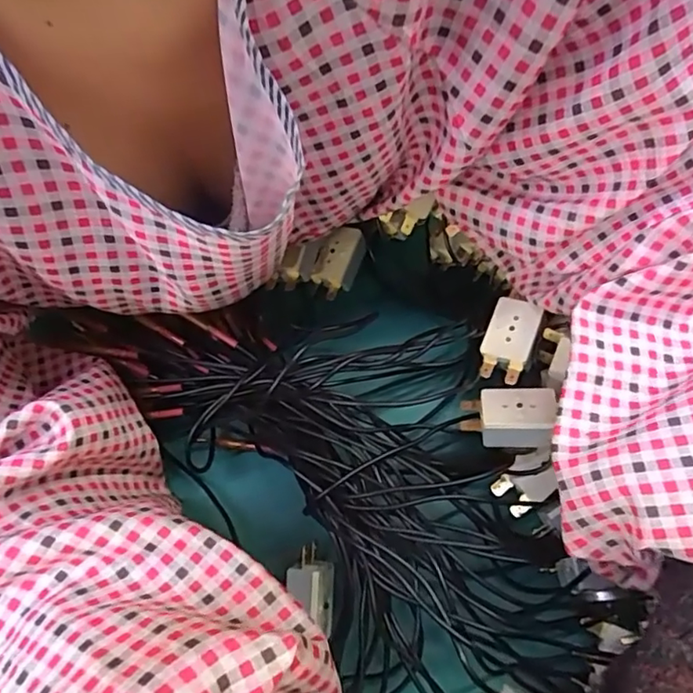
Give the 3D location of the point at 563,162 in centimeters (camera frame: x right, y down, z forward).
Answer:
(9.7, -8.2, 25.0)

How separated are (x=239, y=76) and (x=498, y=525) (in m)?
0.256

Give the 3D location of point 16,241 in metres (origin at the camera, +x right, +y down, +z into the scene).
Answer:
(-0.128, -0.041, 0.217)

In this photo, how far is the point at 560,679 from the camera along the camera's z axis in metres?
0.281

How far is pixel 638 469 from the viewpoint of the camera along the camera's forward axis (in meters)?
0.214

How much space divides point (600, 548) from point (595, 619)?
8.1 centimetres

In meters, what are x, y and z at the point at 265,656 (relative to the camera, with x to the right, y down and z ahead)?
(-0.026, 0.100, 0.181)

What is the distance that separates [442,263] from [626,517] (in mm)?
201

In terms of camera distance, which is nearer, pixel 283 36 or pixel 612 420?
pixel 283 36

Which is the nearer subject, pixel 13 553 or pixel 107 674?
pixel 107 674

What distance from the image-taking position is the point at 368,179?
0.852 ft

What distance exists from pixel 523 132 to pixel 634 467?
14.6cm

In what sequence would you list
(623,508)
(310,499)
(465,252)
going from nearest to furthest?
1. (623,508)
2. (310,499)
3. (465,252)

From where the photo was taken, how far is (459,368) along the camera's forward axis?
1.172 ft

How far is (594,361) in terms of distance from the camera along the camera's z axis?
0.810 ft

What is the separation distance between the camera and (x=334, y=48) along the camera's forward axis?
19.1 cm

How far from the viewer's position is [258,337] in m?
0.353

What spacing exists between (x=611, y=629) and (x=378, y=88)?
279mm

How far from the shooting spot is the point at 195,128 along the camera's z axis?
9.13 inches

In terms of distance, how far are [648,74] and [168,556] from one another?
0.258 metres

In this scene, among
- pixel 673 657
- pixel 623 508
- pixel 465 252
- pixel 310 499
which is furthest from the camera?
pixel 465 252

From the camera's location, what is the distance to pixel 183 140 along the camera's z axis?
238 mm

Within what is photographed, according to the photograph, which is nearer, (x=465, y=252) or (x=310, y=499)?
(x=310, y=499)
